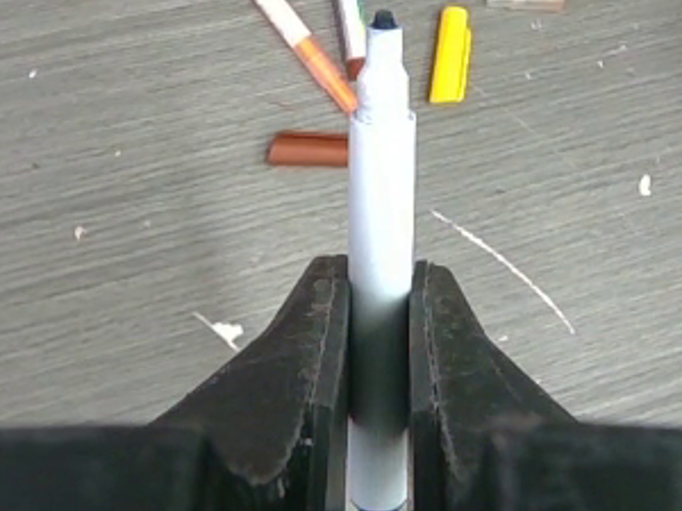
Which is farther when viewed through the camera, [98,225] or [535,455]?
[98,225]

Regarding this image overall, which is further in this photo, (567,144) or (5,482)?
(567,144)

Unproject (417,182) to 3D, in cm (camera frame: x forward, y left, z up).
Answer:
(37.0, -3.2, 3.1)

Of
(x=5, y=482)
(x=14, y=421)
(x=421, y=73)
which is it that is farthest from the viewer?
(x=421, y=73)

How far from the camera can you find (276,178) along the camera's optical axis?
0.362 m

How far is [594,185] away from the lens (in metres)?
0.380

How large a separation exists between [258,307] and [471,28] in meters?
0.148

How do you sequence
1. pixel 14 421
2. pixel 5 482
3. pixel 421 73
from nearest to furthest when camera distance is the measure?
pixel 5 482 < pixel 14 421 < pixel 421 73

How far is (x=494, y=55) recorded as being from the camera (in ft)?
1.233

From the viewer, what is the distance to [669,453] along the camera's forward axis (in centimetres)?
3.5

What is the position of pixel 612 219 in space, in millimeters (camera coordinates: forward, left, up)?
(381, -118, 16)

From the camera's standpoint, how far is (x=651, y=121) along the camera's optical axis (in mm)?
385

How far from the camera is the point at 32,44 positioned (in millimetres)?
351

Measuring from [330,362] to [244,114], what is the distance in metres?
0.266

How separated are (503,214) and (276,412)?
0.984 ft

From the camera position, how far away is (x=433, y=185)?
0.371 metres

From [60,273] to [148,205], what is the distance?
42 millimetres

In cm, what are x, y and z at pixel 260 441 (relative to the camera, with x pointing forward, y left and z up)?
(7.7, 0.7, -1.6)

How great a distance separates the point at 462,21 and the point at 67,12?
0.161m

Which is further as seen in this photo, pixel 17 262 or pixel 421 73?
pixel 421 73

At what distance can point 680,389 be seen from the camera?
0.383 meters

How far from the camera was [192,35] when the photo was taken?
359 millimetres

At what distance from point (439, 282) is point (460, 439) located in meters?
0.055
